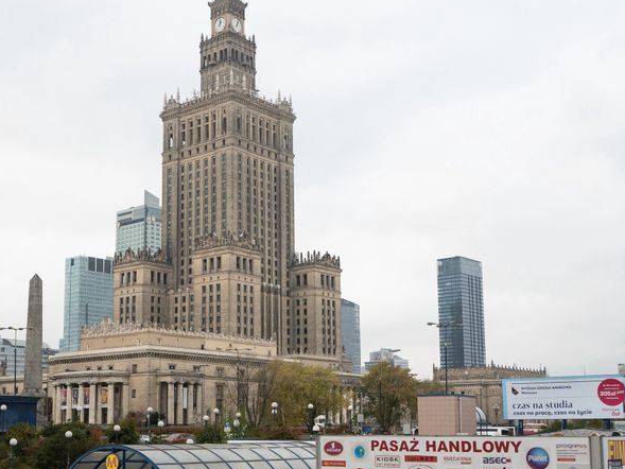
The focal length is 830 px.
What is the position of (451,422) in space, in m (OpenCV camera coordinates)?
(5.12, 7.07, 31.22)

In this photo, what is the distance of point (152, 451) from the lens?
107 ft

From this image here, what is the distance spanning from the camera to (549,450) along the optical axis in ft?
75.5

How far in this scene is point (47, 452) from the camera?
55.2m

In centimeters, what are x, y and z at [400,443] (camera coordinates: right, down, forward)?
(267, 647, 2563)

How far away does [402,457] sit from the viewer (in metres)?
25.5

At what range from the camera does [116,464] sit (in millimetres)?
32341

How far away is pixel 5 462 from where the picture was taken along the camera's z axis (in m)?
53.8

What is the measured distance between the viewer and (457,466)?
24.6 meters

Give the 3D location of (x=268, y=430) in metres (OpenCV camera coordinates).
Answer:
(-4.11, 18.25, 75.93)

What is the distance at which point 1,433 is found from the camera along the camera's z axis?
210ft

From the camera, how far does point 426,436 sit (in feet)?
82.9
